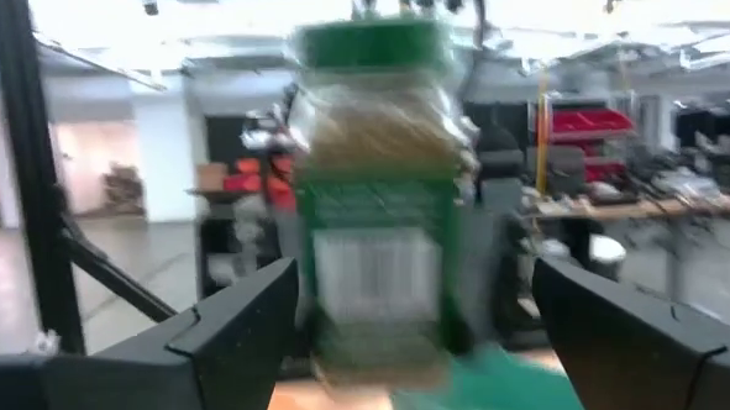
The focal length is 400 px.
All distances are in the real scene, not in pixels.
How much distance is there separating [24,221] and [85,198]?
201.68 inches

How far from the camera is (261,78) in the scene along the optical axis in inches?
184.16

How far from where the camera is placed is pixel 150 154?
15.652 ft

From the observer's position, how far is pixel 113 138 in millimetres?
4698

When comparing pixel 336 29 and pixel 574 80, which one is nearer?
pixel 336 29

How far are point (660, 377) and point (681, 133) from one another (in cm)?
544.5

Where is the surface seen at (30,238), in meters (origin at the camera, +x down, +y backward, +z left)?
(0.042, -0.499, 0.414)

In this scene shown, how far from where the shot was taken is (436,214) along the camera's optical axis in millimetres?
108

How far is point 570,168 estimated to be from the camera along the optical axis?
2928 mm

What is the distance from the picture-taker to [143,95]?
15.284ft

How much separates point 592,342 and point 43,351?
25.41 inches

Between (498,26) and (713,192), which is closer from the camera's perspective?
(713,192)

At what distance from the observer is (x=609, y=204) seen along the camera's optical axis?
7.460 ft

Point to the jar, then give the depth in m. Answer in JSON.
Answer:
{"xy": [374, 229], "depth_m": 0.110}

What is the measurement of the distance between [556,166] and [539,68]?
2.302 metres

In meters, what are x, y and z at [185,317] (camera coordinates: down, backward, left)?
(0.020, -0.070, 0.031)

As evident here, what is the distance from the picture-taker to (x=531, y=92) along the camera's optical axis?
4716 millimetres

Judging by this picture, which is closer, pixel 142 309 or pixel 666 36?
pixel 142 309
